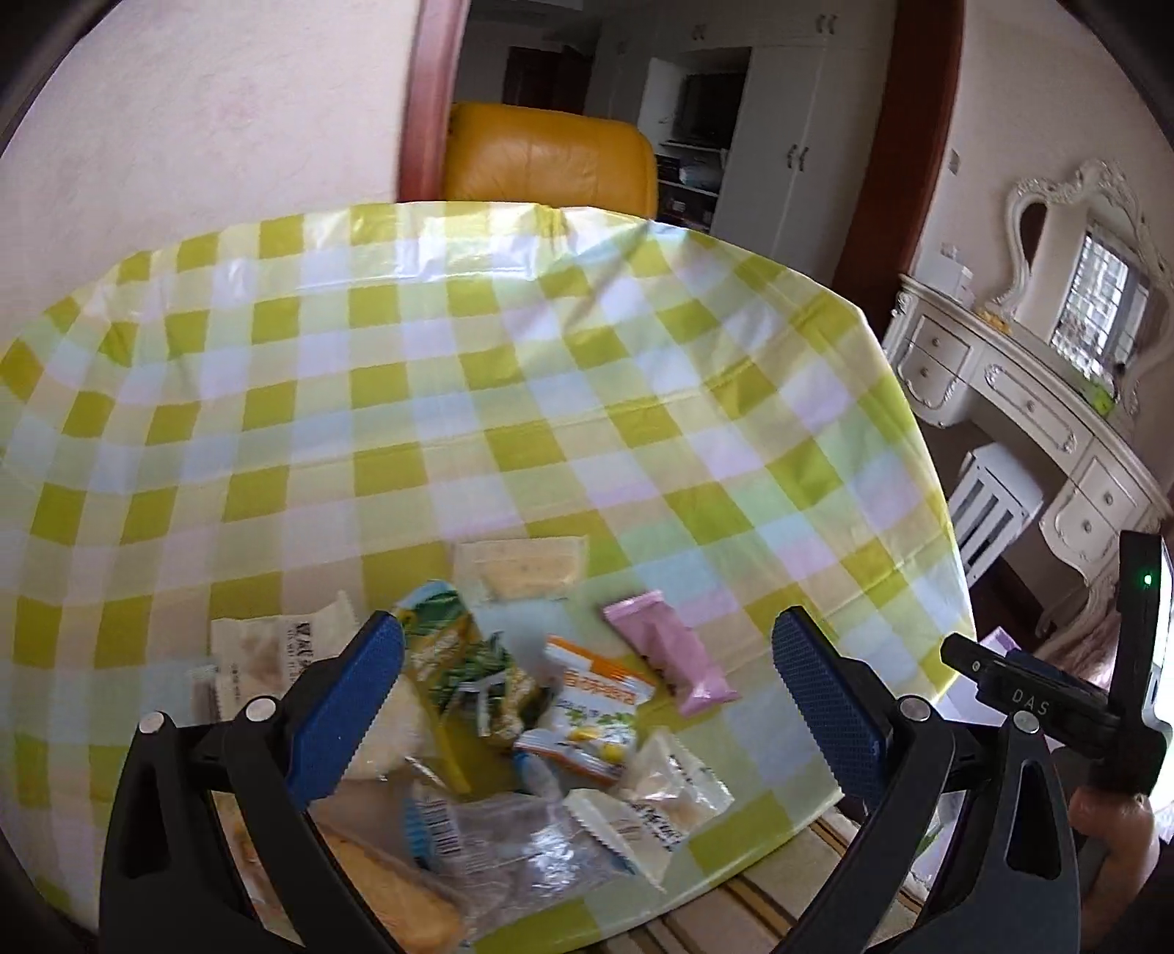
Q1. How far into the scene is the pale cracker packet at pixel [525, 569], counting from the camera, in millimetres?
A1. 261

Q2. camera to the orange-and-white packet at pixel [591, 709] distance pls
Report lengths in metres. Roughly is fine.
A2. 0.19

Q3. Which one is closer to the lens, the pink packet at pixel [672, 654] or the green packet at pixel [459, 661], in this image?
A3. green packet

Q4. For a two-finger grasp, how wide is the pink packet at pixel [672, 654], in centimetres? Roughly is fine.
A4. 3

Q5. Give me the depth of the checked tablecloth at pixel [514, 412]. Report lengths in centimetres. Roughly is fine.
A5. 40

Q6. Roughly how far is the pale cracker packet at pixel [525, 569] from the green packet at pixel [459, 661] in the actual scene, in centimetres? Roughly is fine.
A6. 9

